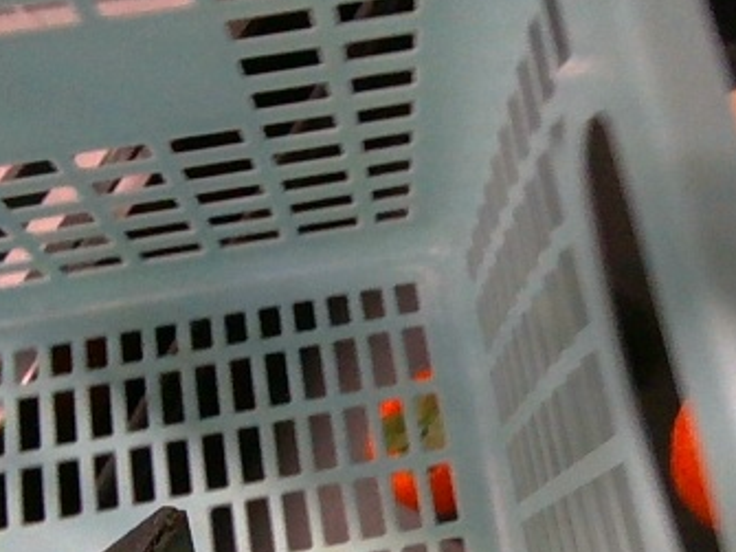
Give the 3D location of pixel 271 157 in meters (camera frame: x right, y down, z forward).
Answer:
(-0.032, -0.039, 0.304)

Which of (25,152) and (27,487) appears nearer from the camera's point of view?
(25,152)

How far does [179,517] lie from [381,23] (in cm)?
18.6

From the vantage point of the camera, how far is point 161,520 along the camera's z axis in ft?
0.314

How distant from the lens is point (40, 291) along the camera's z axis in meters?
0.351

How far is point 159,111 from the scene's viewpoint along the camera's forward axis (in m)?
0.273

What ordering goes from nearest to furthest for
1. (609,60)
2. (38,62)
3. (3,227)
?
(609,60)
(38,62)
(3,227)

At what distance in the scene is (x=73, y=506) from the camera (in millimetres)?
358

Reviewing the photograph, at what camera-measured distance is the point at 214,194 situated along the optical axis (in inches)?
13.22

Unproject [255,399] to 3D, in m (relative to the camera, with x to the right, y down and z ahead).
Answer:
(-0.044, 0.049, 0.349)

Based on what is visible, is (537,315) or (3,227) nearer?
(537,315)

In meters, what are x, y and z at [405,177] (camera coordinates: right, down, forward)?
(0.014, -0.036, 0.325)

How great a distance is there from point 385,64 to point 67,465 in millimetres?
208

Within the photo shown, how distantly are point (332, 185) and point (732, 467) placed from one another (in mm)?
204

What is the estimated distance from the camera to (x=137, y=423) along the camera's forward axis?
35.4 centimetres

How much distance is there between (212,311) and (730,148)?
0.796 ft

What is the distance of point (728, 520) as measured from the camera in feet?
0.482

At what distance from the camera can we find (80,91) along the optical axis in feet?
0.855

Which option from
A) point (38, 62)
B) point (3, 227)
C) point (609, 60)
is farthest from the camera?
point (3, 227)

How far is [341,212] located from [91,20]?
12.8 centimetres

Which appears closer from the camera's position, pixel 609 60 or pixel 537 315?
pixel 609 60

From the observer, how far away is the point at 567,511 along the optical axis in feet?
0.829

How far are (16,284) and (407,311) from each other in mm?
150
